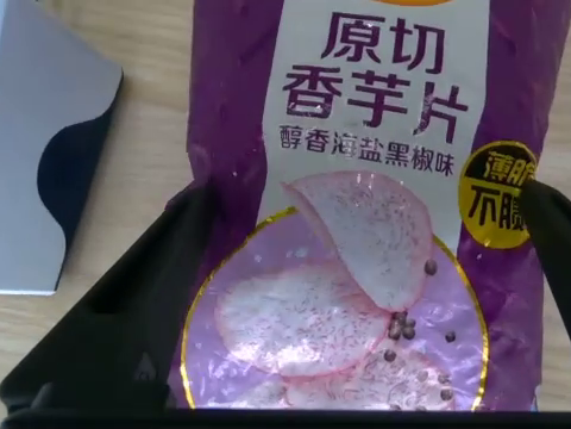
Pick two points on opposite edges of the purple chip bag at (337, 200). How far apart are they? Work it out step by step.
Real span ~ 9.2 cm
Edge pixels: (215, 192), (519, 213)
Apparent span = sqrt((519 - 215)**2 + (213 - 192)**2) = 305 px
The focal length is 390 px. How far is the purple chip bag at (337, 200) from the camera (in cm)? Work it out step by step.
Depth = focal length * real span / apparent span = 390 * 9.2 / 305 = 11.8 cm
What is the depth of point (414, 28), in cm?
11.4
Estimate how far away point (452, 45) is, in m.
0.12
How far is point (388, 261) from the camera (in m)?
0.11
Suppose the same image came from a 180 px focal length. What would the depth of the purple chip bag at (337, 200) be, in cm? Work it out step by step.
Depth = focal length * real span / apparent span = 180 * 9.2 / 305 = 5.4 cm
